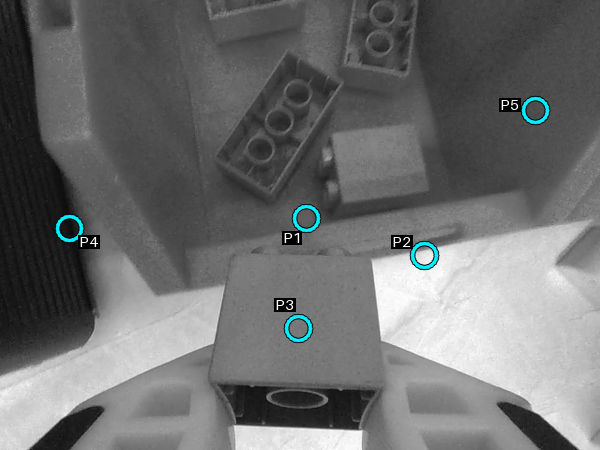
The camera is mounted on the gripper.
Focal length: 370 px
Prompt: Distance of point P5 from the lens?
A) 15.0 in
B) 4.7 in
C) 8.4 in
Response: B)

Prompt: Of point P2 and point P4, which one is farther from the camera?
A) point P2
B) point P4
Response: A)

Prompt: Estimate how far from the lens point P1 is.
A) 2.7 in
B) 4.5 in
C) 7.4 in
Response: C)

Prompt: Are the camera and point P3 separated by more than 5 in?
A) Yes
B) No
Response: B)

